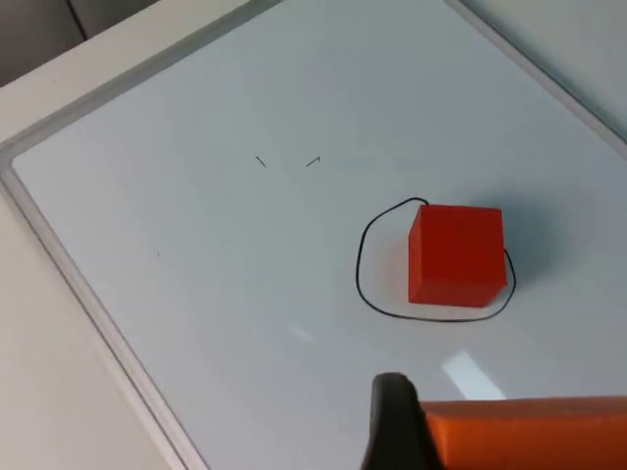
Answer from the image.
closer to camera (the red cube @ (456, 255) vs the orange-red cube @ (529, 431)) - the orange-red cube
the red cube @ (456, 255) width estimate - 64 millimeters
